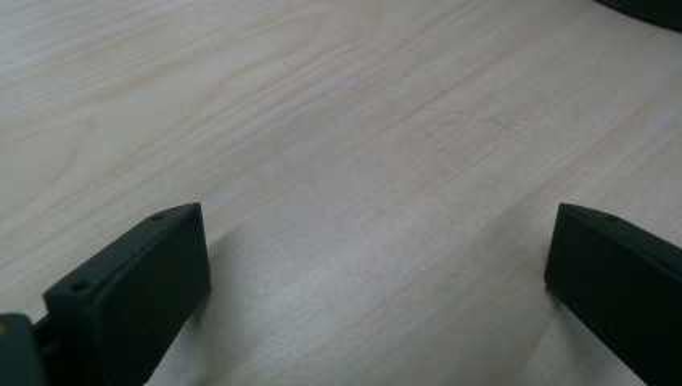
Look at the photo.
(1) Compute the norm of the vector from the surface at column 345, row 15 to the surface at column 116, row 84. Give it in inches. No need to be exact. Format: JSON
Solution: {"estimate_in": 4}
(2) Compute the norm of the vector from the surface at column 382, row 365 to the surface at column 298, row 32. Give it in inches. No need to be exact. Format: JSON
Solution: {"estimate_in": 6}
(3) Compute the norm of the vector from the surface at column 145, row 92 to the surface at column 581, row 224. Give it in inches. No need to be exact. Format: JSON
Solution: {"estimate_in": 7}
